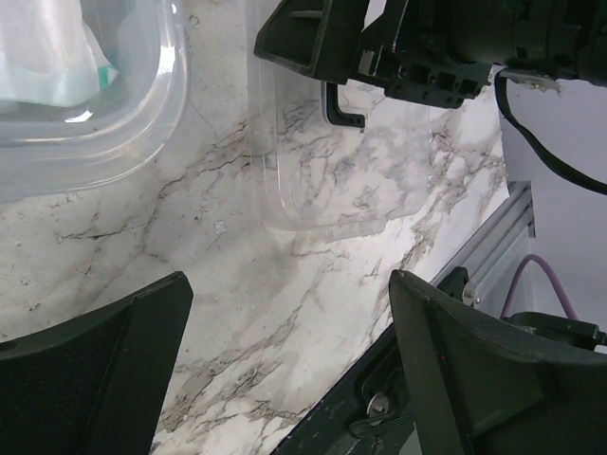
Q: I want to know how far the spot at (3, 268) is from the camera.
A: Approx. 15.5 cm.
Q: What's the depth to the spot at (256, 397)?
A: Approx. 25.0 cm.
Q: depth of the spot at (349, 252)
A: Approx. 30.0 cm.
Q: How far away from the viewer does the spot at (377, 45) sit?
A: Approx. 14.3 cm.
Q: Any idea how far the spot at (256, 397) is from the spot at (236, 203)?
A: Approx. 13.2 cm.
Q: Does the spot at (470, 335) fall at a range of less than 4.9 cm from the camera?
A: No.
